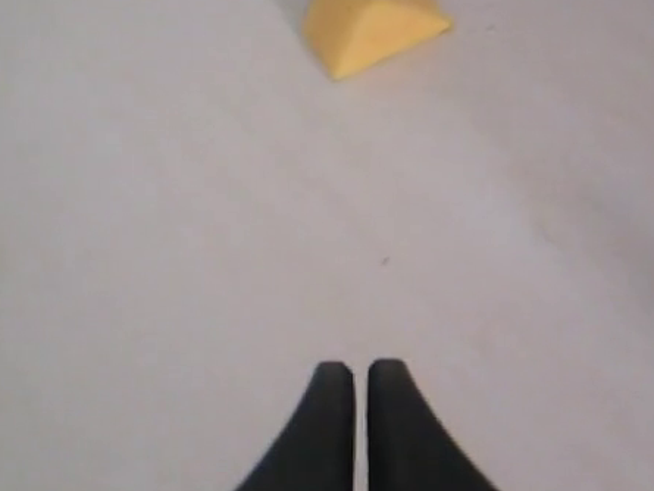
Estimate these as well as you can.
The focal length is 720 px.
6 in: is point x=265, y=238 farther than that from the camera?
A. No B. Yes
B
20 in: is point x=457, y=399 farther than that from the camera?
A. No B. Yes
A
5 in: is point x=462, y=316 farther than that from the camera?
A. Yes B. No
A
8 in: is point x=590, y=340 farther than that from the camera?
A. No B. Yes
B
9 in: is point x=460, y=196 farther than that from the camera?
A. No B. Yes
B
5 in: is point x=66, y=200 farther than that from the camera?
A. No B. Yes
B
